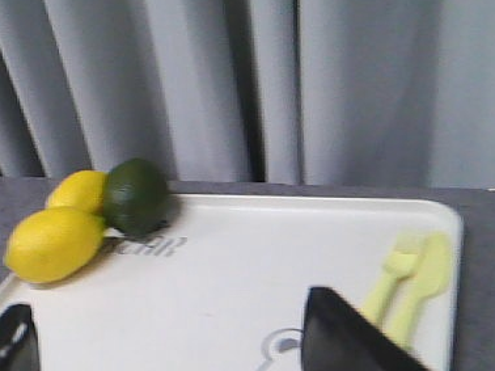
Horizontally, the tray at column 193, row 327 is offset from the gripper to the right.
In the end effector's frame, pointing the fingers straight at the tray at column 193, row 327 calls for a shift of 0.018 m to the right and 0.221 m down.
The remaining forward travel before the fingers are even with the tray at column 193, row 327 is 0.329 m.
